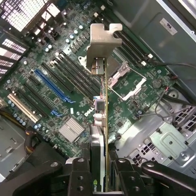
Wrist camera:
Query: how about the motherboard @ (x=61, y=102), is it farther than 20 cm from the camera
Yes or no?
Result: yes
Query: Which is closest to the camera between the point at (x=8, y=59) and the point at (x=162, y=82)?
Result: the point at (x=8, y=59)
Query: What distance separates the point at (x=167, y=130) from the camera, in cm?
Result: 29 cm
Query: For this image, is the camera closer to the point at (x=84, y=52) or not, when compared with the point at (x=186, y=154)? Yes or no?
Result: no
